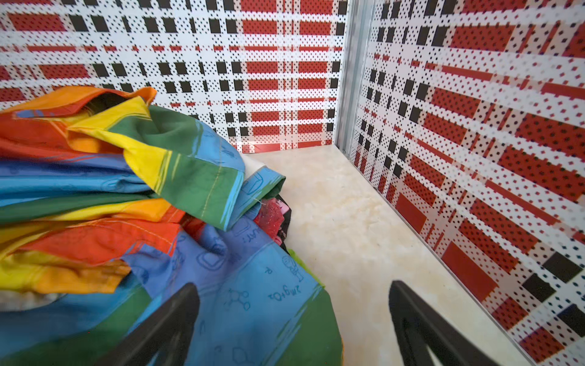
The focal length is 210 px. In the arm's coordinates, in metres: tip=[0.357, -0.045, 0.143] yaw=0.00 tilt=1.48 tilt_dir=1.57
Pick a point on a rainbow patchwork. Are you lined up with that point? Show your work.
Rainbow patchwork: pixel (126, 177)
Spot straight below the gripper: (291, 342)
Gap right in the picture ≈ -0.120 m
Gap up in the picture ≈ 0.075 m
Picture right, in the arm's axes = (cos(yaw), sin(yaw)) = (cos(0.00), sin(0.00)) = (1.000, 0.000)
Picture up, in the arm's axes = (-sin(yaw), cos(yaw)) = (0.000, 1.000)
Move = gap right · picture right + gap up · picture up = -0.120 · (1.000, 0.000) + 0.075 · (0.000, 1.000) = (-0.120, 0.075) m
Goal = tip + move = (0.357, -0.045) + (-0.120, 0.075) = (0.237, 0.030) m
Distance to move = √((-0.120)² + 0.075²) = 0.142 m
Lined up (within 0.02 m)? 0.142 ≥ 0.02, so no
